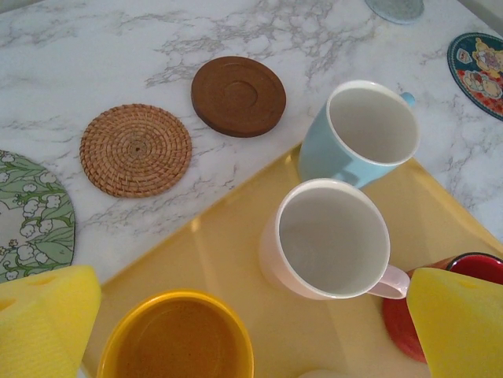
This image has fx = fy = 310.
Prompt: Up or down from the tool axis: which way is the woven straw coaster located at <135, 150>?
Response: Shift down.

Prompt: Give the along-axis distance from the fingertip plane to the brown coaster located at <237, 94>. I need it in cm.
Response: Roughly 29.3 cm ahead of the tips.

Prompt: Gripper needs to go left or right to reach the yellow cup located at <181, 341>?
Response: Easy: left.

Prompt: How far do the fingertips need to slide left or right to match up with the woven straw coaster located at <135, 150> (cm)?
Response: Roughly 12.0 cm to the left.

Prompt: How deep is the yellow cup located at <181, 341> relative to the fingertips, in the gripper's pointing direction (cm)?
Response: The yellow cup located at <181, 341>: 8.2 cm.

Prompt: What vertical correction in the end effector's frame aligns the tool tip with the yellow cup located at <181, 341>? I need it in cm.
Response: Go 15.3 cm down.

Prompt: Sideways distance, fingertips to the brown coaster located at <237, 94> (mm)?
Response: Something like 21 mm to the left.

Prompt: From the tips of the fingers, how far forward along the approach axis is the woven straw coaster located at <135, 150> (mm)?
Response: It's 215 mm.

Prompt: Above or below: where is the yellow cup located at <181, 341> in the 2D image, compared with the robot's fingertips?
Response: The yellow cup located at <181, 341> appears below the robot's fingertips in the 2D image.

